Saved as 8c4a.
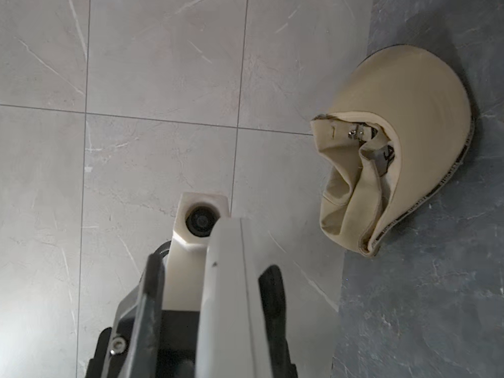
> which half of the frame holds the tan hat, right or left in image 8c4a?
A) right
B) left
A
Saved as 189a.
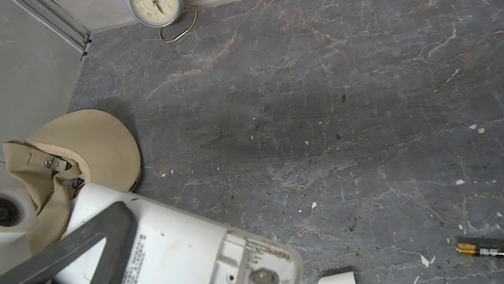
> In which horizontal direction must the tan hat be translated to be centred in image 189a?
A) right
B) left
A
